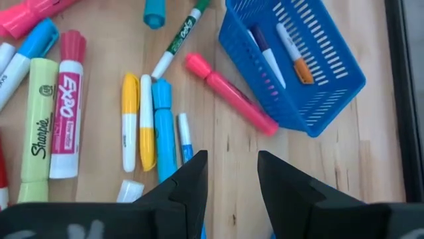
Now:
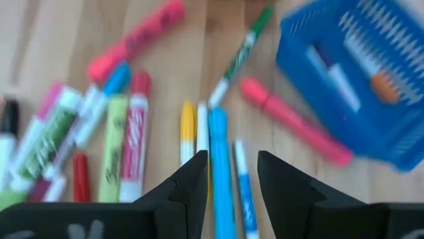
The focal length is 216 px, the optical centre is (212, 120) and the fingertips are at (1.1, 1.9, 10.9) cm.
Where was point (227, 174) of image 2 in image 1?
[172, 144]
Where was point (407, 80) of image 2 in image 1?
[319, 65]
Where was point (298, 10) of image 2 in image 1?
out of view
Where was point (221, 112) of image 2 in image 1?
[166, 84]
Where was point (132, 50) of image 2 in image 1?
[58, 4]
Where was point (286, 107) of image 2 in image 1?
[227, 83]
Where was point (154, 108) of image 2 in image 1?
[89, 74]
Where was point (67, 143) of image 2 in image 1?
out of view
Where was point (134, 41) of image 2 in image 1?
out of view
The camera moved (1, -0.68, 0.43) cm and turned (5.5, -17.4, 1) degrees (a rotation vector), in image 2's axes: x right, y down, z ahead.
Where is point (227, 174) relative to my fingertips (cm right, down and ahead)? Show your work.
Same point in image 1: (172, 144)
Lens distortion: small, but the point shifts too little to triangulate reliably
Depth by eye ≈ 19.0 cm
Right of the camera = (x - centre x) × depth / focal length = (227 - 212) × 19.0 / 216 = 1.3 cm
Down from the camera = (y - centre y) × depth / focal length = (174 - 120) × 19.0 / 216 = 4.8 cm
From the fingertips = (right, down, depth) - fingertips = (1.3, 4.8, 19.0) - (1.1, 1.9, 10.9) = (0.2, 2.9, 8.1) cm
Would closing now pinch that exact spot? no
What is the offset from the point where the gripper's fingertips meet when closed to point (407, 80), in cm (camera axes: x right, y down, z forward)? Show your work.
Same point in image 1: (319, 65)
Lens distortion: small
With the camera's turn undone = (319, 65) rotated by (-5.5, 17.4, -1) degrees = (413, 74)
Disparity in x = 413 - 407 = 6 px, too small to triangulate
Depth by eye ≈ 21.6 cm
Right of the camera ≈ 19.8 cm
Down from the camera ≈ -4.1 cm
From the fingertips = (right, down, depth) - fingertips = (19.8, -4.1, 21.6) - (1.1, 1.9, 10.9) = (18.7, -6.0, 10.7) cm
Would closing now pinch that exact spot? no
